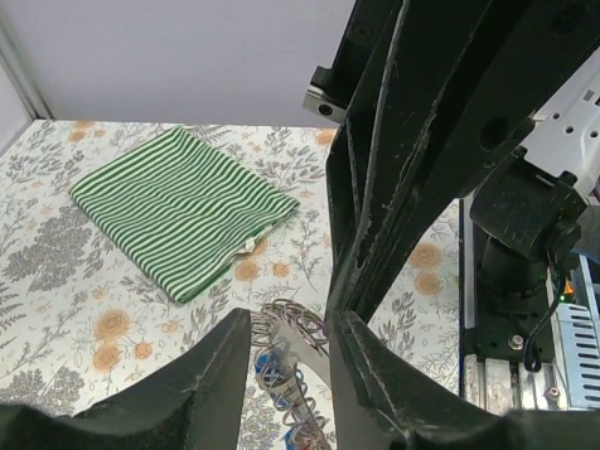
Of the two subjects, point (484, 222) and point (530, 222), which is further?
point (484, 222)

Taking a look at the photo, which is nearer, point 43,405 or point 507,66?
point 507,66

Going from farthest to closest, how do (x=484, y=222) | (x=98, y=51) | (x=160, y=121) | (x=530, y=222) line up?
(x=160, y=121), (x=98, y=51), (x=484, y=222), (x=530, y=222)

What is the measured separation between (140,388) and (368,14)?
5.03 inches

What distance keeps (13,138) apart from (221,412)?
891 millimetres

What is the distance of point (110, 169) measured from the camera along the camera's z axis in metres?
0.70

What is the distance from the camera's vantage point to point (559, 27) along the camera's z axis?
0.12 metres

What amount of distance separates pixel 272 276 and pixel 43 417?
521mm

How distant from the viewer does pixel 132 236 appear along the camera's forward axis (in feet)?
2.02

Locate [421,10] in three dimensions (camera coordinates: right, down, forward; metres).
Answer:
(0.031, -0.054, 0.128)

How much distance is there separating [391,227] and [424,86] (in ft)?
0.14

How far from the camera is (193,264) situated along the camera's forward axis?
22.38 inches

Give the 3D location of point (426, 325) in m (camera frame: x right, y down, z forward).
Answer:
(0.129, 0.103, 0.492)

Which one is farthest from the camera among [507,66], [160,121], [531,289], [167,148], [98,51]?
[160,121]

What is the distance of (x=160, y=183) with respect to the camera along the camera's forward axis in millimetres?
679

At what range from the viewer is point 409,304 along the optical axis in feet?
1.68

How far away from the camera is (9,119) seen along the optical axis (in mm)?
840

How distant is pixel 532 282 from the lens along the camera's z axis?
47.5 cm

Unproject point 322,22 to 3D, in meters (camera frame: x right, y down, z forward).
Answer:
(0.030, -0.277, 0.691)

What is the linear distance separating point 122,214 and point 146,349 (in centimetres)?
21.3

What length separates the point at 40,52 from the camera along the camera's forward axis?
2.678 feet

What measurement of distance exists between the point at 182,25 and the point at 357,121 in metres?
0.64

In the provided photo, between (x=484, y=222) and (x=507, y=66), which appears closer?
(x=507, y=66)
